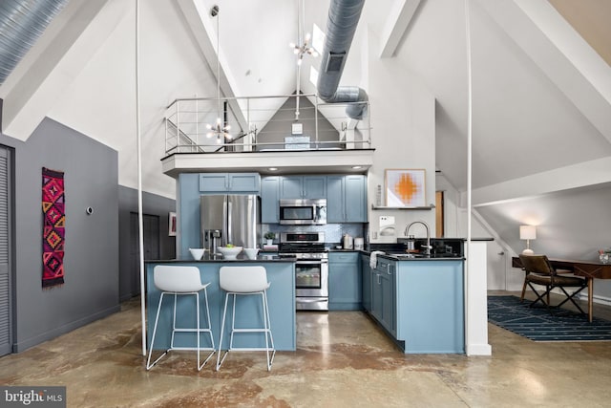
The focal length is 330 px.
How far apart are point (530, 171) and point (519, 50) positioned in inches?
76.6

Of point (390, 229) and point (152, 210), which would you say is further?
point (152, 210)

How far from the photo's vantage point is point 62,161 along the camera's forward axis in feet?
13.9

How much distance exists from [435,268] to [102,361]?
3427 millimetres

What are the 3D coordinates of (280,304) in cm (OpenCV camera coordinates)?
(-27, 105, 350)

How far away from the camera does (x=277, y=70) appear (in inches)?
356

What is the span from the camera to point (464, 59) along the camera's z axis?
4.57 m

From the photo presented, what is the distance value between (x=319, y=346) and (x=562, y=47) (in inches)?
154

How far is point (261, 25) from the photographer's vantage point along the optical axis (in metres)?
6.47

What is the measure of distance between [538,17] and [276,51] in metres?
5.85

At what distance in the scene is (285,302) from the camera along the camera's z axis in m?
3.50

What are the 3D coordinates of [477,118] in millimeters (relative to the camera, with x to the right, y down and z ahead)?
(2611, -1287, 5051)

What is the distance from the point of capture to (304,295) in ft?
17.5

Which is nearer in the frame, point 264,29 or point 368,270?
point 368,270

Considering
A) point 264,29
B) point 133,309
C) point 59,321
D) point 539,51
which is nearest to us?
point 539,51

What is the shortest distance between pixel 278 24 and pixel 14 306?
6361mm

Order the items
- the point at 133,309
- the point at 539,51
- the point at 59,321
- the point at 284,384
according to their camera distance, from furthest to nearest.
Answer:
the point at 133,309 → the point at 59,321 → the point at 539,51 → the point at 284,384

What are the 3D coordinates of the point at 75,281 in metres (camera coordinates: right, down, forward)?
(-3.06, 1.03, 4.45)

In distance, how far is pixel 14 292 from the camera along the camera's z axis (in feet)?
11.5

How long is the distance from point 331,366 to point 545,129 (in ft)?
12.6

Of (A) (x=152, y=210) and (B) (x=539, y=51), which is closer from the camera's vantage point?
(B) (x=539, y=51)

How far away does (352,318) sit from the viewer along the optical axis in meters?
4.82

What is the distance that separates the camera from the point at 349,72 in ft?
24.9
